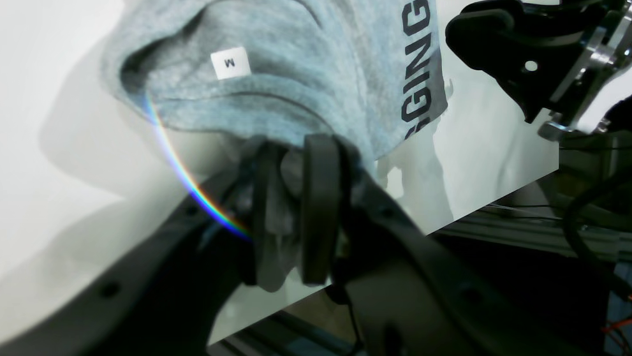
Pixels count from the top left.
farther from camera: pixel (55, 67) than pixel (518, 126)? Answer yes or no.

No

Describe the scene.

A crumpled grey-blue garment with dark lettering and a small white tag marked M lies on a white tabletop, with the black gripper's blurry jaws over it. Another black mechanical device with metal parts reaches in at the upper right, and a rainbow-coloured streak of light crosses the left side. Beyond the table's edge is a dark, cluttered area.

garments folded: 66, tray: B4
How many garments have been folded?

66 garments

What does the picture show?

A black gripper over a crumpled grey-blue garment on a white table, with another mechanical device at the upper right.

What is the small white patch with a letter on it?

A tag marked M

